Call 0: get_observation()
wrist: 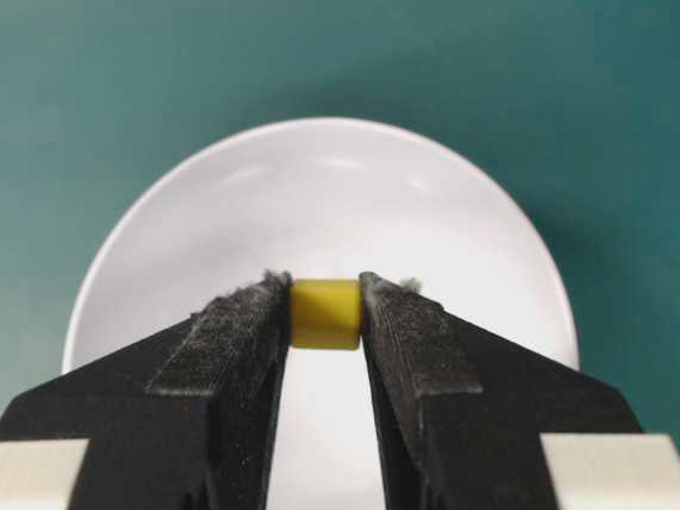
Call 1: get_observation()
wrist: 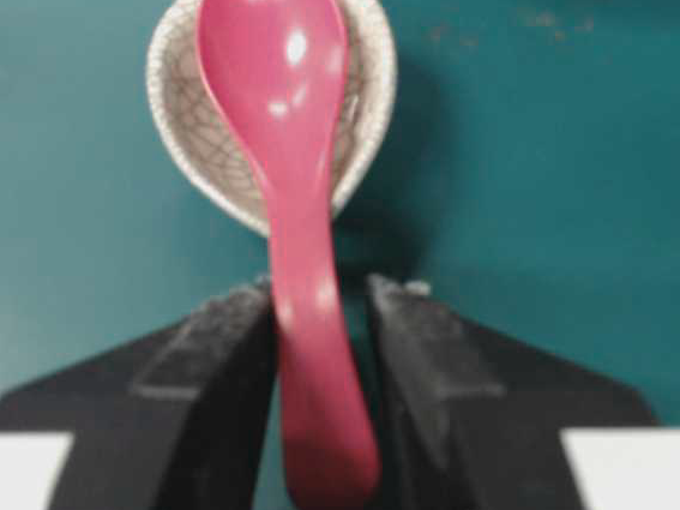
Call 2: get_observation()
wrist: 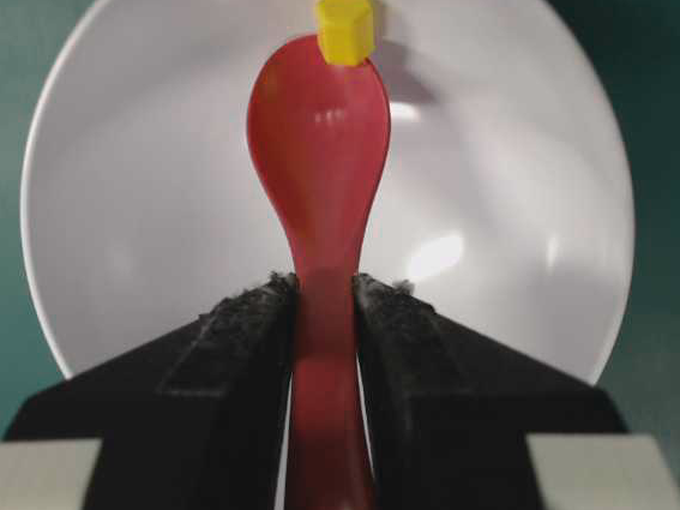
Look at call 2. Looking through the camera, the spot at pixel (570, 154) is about 198 mm away.
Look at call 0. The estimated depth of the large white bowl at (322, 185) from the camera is 285 mm.
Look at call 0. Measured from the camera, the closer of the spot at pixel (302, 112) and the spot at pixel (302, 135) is the spot at pixel (302, 135).
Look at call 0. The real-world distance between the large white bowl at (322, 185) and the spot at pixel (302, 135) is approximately 24 mm.
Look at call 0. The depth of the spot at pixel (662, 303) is 291 mm.
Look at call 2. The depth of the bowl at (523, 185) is 223 mm.
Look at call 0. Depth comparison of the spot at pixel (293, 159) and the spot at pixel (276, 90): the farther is the spot at pixel (276, 90).
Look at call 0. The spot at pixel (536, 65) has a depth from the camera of 325 mm.
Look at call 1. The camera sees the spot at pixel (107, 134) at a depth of 229 mm.
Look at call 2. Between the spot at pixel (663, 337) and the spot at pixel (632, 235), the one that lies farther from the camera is the spot at pixel (663, 337).
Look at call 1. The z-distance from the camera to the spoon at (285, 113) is 199 mm.
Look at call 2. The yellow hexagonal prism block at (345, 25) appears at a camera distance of 186 mm.
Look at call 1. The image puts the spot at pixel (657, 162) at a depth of 206 mm.
